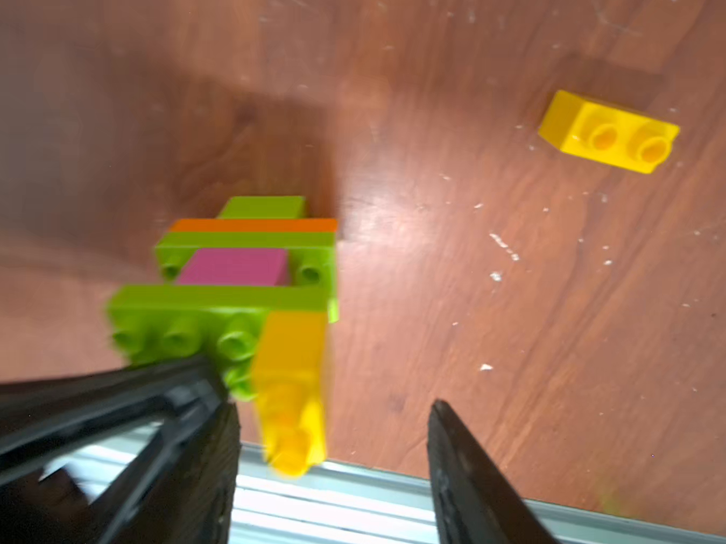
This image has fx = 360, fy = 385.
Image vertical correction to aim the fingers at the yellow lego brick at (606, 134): up
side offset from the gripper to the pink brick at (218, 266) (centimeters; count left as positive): 4
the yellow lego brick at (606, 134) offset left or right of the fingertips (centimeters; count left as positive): -9
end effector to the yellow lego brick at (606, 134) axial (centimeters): 5
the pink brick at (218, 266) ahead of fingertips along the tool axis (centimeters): 3
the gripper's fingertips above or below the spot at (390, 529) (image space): above
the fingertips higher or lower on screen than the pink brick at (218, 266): lower
